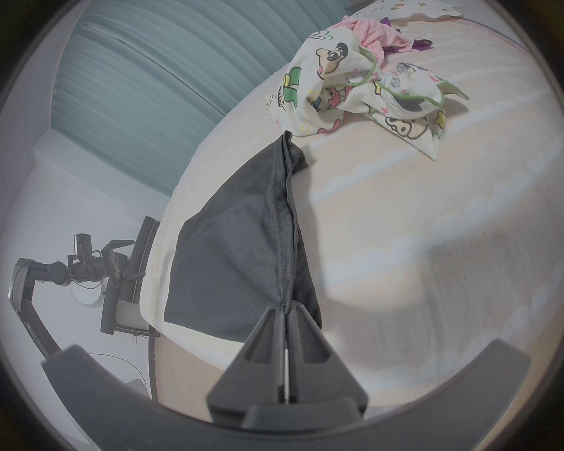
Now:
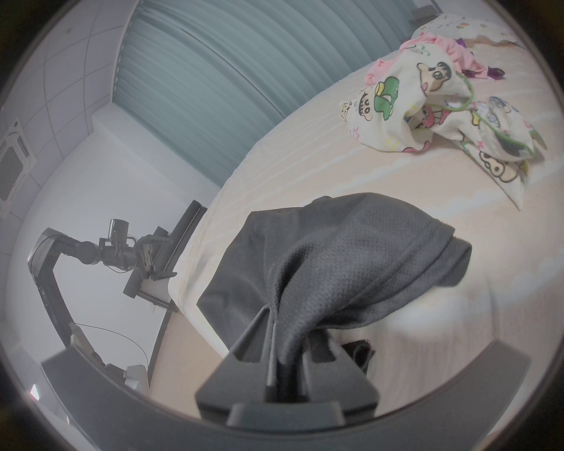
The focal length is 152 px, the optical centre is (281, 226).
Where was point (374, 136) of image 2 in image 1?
[290, 124]
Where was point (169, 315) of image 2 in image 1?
[152, 342]
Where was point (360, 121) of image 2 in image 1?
[279, 112]
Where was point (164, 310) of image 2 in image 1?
[146, 338]
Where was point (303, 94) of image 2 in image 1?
[241, 90]
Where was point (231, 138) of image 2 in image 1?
[174, 144]
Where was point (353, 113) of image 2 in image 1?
[274, 105]
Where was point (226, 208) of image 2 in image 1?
[176, 218]
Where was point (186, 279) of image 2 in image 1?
[153, 297]
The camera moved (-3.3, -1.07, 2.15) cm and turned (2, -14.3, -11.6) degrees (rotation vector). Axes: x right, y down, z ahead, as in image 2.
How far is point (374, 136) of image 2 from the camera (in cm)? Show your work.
Same point in image 1: (290, 124)
Lens distortion: too large to triangulate
Depth ≈ 15.9 cm
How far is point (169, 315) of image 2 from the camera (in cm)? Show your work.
Same point in image 1: (152, 342)
Lens distortion: too large to triangulate
Depth ≈ 176.4 cm
